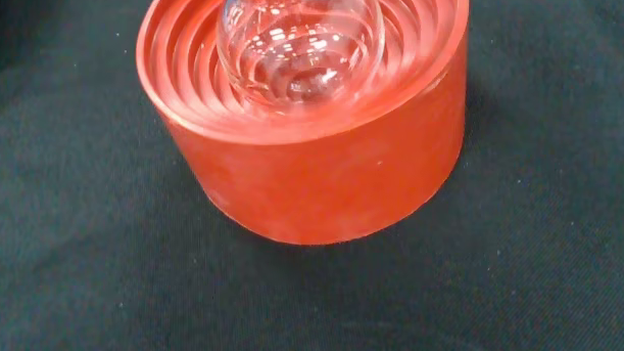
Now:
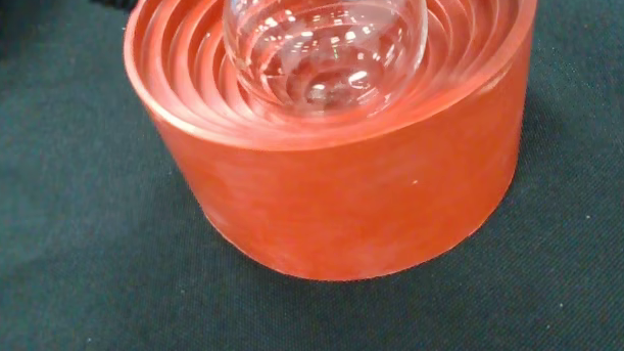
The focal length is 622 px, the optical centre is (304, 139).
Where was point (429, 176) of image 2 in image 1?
[390, 157]
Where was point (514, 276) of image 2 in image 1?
[462, 232]
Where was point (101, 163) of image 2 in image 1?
[113, 157]
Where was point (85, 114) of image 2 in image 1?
[92, 114]
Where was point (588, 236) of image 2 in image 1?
[519, 197]
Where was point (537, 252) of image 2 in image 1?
[480, 211]
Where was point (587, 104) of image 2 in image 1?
[520, 88]
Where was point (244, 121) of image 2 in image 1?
[239, 118]
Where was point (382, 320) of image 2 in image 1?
[359, 273]
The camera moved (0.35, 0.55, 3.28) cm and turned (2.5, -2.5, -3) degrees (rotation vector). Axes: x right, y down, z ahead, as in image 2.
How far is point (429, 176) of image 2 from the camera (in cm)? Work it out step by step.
In image 1: (390, 157)
Lens distortion: small
Corrected for the turn = (390, 157) rotated by (-2.5, 2.5, 3) degrees = (416, 190)
Shift in y = 190 - 176 = 14 px
Pixels from centre = 190 - 139 = 51 px
Depth = (focal length * move down - pixels from centre * move ahead) / shift = (622 * 0.55 - 51 * 3.28) / 14 = (342.1 - 167.28) / 14 = 174.82 / 14 = 12.5 cm
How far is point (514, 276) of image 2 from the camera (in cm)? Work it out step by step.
In image 1: (462, 232)
Lens distortion: small
Corrected for the turn = (462, 232) rotated by (-2.5, 2.5, 3) degrees = (487, 270)
Shift in x = 487 - 514 = -27 px
Pixels from centre = 487 - 304 = 183 px
Depth = (focal length * move right - pixels from centre * move ahead) / shift = (622 * 0.35 - 183 * 3.28) / (-27) = (217.7 - 600.24) / (-27) = -382.54 / (-27) = 14.2 cm
